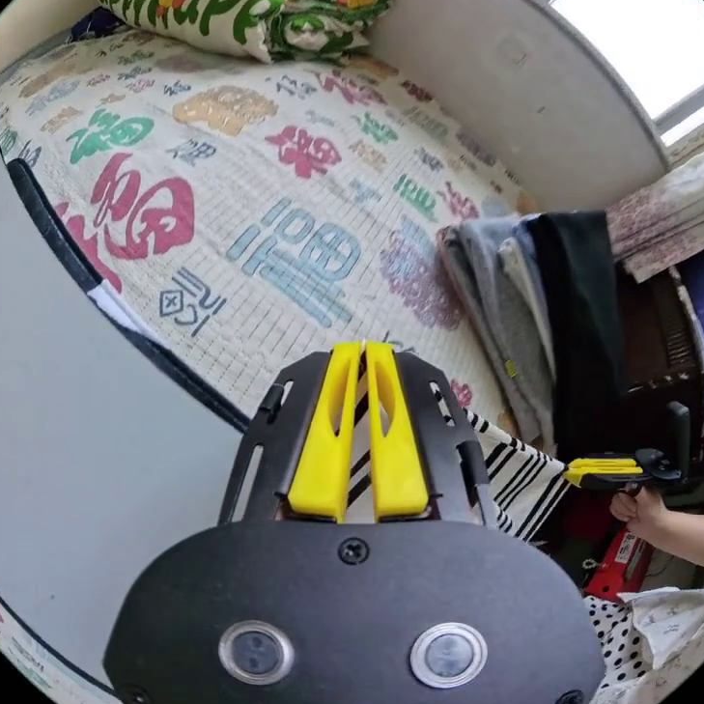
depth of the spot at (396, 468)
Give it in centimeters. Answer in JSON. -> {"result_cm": 7.0}
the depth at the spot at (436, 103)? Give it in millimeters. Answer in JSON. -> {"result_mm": 574}
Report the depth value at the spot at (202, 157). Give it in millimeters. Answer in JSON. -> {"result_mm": 244}
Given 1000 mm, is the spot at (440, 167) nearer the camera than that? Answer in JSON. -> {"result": true}
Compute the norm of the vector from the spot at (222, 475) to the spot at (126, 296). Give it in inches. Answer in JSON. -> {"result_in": 6.6}
